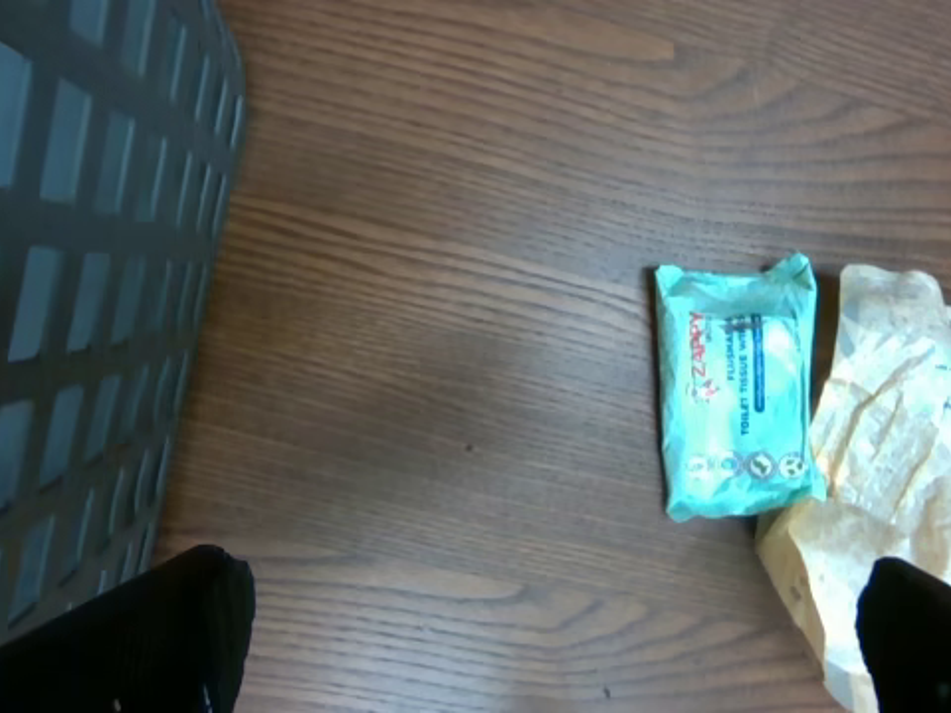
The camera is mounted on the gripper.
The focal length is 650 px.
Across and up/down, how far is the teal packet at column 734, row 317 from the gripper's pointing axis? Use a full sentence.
Move the gripper 0.087 meters to the right and 0.045 meters down.
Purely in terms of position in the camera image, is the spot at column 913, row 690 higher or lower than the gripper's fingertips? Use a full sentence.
In the camera image, the spot at column 913, row 690 appears lower than the gripper's fingertips.
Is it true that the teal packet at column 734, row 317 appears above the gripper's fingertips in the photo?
Yes.
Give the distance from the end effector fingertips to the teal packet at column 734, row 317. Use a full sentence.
The separation between the fingertips and the teal packet at column 734, row 317 measures 0.234 meters.
